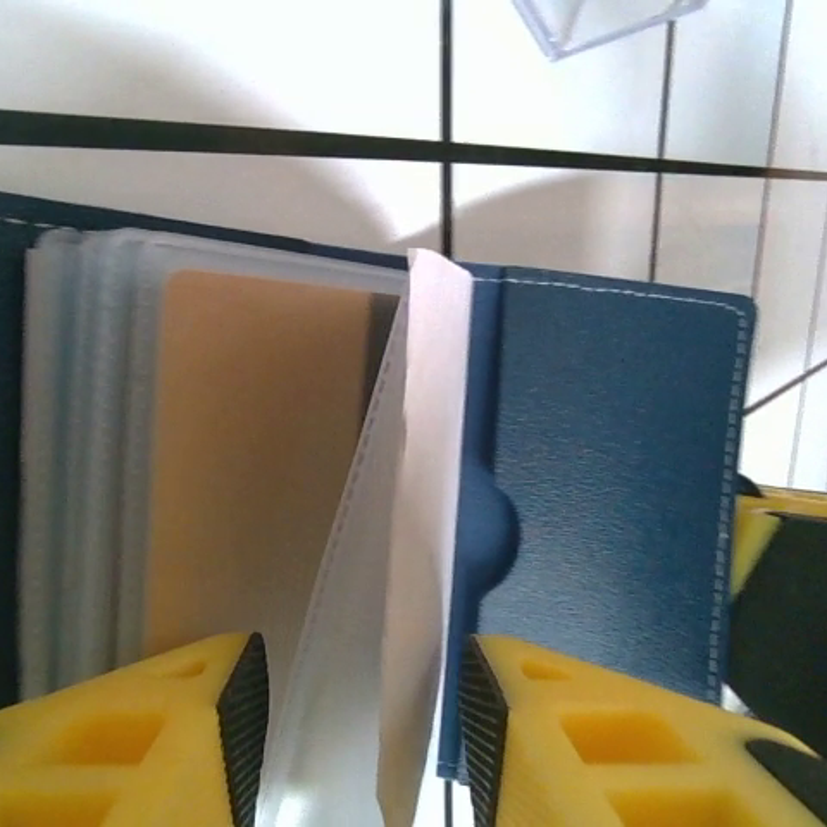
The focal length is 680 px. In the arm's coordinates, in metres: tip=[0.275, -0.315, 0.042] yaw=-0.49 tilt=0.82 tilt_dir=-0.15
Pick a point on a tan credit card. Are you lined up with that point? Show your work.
Tan credit card: pixel (259, 464)
Going straight down, the gripper lands at: (267, 611)
Gap right in the image ≈ 0.001 m
Gap up in the image ≈ 0.024 m
Image right, in the arm's axes = (cos(yaw), sin(yaw)) = (cos(-0.49), sin(-0.49)) = (0.882, -0.471)
Image up, in the arm's axes = (-sin(yaw), cos(yaw)) = (0.471, 0.882)
Move = gap right × image right + gap up × image up = 0.001 × (0.882, -0.471) + 0.024 × (0.471, 0.882) = (0.012, 0.021) m
Goal = tip + move = (0.275, -0.315) + (0.012, 0.021) = (0.287, -0.294) m
Distance to move = √(0.012² + 0.021²) = 0.024 m
Lined up (within 0.02 m)? 0.024 ≥ 0.02, so no
